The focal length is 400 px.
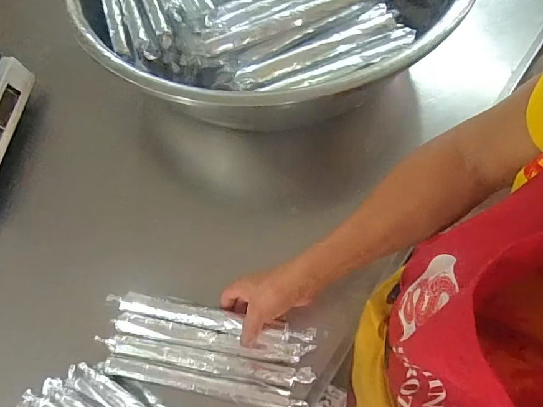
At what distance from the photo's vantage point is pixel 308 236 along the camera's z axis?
944mm

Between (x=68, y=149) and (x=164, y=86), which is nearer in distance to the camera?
(x=164, y=86)

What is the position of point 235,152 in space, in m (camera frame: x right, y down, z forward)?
(-0.074, -0.107, 0.830)

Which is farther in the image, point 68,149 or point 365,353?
point 68,149

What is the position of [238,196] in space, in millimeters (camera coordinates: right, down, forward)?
(-74, -15, 893)

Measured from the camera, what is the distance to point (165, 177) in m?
0.856

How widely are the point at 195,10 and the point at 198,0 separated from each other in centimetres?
1.4

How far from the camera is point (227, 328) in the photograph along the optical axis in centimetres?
54.2

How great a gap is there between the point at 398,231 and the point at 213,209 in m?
0.540

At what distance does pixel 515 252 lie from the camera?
0.251 m

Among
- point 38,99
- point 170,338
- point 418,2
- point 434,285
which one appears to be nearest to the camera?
point 434,285

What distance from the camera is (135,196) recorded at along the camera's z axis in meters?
0.866

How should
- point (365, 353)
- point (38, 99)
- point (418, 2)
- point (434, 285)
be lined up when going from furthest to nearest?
point (418, 2)
point (38, 99)
point (365, 353)
point (434, 285)

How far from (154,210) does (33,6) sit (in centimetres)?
64.3

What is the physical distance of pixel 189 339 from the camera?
0.550 m

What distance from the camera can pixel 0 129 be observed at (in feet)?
2.280

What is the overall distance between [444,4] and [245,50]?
51.5cm

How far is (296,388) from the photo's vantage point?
52.8cm

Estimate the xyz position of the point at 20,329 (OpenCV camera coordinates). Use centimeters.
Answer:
(-50.2, 25.2, 79.8)

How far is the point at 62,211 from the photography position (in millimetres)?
840

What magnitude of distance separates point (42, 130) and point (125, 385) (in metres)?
0.510

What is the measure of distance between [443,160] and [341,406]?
0.985m

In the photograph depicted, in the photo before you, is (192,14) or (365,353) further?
(192,14)
